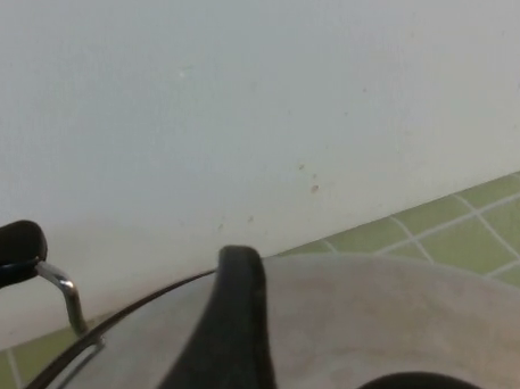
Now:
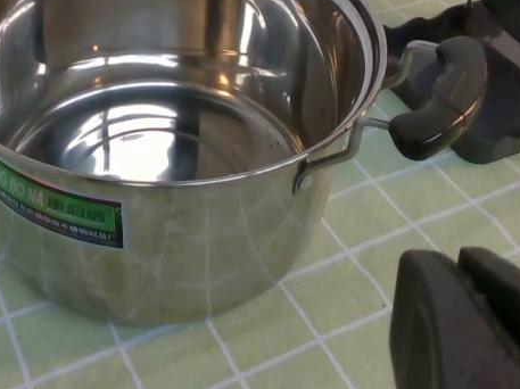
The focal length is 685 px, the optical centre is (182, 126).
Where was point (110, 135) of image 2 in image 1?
out of view
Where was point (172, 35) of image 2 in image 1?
out of view
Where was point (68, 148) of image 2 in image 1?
out of view
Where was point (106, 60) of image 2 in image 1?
out of view
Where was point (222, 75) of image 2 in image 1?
out of view
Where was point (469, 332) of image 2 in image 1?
on the gripper
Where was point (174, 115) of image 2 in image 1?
out of view
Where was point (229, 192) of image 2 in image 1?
out of view
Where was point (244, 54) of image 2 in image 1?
out of view
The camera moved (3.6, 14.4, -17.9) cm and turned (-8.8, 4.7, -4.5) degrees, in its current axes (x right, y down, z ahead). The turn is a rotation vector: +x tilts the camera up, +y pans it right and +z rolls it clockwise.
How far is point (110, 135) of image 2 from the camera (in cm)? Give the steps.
In image 1: out of view, so can't triangulate
Depth ≈ 48.5 cm
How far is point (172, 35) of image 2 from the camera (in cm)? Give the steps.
In image 1: out of view, so can't triangulate
Depth ≈ 48.9 cm
